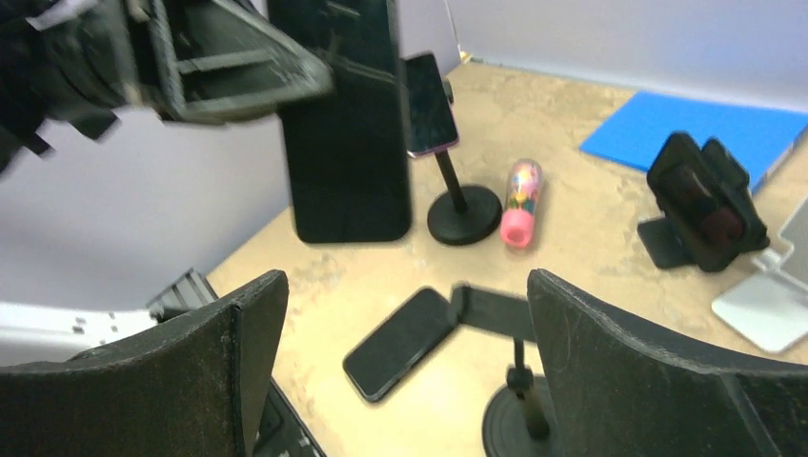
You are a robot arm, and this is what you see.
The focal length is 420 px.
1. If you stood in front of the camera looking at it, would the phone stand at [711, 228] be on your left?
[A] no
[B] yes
B
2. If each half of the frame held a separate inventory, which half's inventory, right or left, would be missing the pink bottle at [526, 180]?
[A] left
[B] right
A
